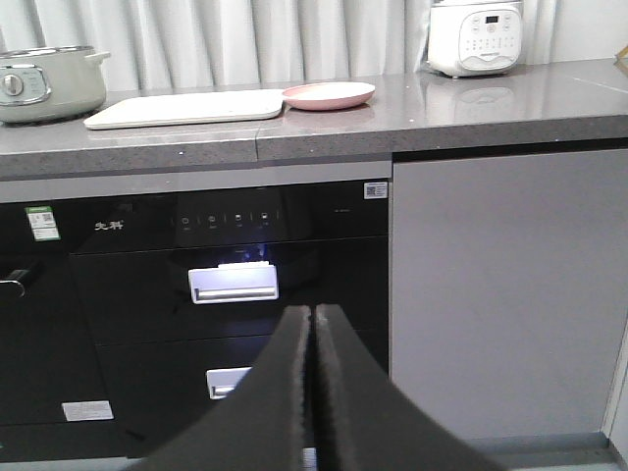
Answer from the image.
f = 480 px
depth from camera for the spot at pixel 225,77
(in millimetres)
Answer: 1379 millimetres
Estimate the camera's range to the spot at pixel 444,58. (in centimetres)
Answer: 120.1 centimetres
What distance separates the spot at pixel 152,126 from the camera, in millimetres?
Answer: 923 millimetres
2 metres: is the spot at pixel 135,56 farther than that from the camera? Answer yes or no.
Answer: no
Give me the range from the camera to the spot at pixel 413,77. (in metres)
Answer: 1.286 metres
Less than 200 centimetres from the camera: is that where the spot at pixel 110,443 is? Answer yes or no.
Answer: yes
